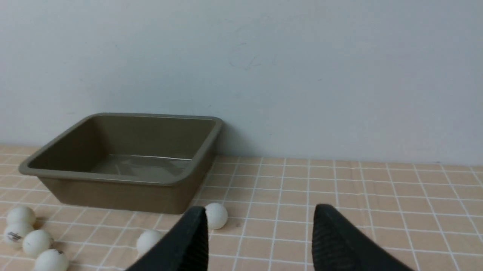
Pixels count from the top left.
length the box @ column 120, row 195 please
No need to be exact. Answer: About 12 inches
